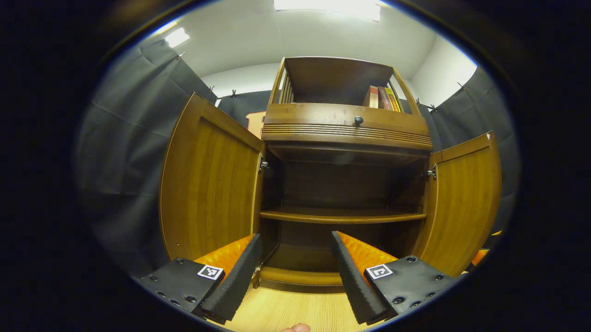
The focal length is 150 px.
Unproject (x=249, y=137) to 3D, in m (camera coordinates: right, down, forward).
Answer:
(-0.112, -0.089, 0.350)

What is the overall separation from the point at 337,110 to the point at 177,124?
427mm

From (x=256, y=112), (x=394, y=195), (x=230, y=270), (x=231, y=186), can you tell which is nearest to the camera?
(x=230, y=270)

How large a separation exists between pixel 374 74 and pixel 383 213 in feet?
2.697

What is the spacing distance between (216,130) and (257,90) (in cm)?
126.4

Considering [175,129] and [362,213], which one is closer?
[175,129]

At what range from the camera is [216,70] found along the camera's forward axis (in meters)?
2.005

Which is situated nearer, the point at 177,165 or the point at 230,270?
the point at 230,270

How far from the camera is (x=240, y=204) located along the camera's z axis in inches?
13.09

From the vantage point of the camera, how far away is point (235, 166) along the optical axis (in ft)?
1.027

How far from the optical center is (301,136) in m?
0.408

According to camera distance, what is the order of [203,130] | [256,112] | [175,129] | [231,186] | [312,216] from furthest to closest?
[256,112] > [312,216] > [231,186] > [203,130] > [175,129]

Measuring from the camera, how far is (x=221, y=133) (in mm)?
257

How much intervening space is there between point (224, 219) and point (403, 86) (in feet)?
2.896

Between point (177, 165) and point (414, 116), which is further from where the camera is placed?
point (414, 116)

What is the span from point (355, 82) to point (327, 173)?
65.2 cm

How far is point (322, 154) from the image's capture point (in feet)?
1.634

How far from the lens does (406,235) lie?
1.327 feet

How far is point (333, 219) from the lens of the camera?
14.31 inches

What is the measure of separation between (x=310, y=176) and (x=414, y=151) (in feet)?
1.642

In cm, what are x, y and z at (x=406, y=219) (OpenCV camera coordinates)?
(34.2, 17.7, 32.9)

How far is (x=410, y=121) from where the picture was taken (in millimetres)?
364

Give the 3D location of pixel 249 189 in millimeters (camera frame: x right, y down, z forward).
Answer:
(-118, 64, 375)
